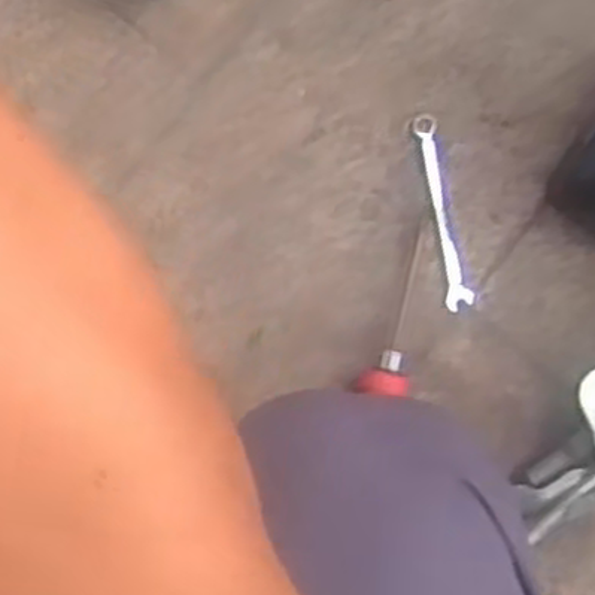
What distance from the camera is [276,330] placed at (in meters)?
0.648

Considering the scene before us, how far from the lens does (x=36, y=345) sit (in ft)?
0.779

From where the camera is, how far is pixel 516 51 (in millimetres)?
653

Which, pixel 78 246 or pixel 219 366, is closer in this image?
pixel 78 246

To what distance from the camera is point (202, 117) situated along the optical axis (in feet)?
2.111

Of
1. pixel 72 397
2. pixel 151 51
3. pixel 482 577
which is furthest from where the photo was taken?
pixel 151 51

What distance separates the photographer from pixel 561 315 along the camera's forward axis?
64.8cm

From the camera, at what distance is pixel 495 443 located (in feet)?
2.155

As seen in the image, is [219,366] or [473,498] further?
[219,366]

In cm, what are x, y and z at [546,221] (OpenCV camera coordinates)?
(14.3, -4.4, 65.7)

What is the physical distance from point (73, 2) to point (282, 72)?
12.3 centimetres

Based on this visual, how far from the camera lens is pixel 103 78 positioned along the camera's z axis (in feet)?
2.089

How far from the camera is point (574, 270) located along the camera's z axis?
25.63 inches

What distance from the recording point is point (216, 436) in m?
0.257

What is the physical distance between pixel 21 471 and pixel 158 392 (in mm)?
34

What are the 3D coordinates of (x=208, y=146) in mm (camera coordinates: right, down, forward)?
(-51, -86, 643)

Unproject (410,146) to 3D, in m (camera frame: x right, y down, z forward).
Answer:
(0.064, -0.086, 0.647)

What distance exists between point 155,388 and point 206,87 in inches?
16.41

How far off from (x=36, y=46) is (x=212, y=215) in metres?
0.137

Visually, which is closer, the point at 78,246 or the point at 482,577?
the point at 78,246

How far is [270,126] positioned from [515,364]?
0.640ft

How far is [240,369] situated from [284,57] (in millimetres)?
179

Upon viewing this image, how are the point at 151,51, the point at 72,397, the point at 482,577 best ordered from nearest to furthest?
the point at 72,397, the point at 482,577, the point at 151,51
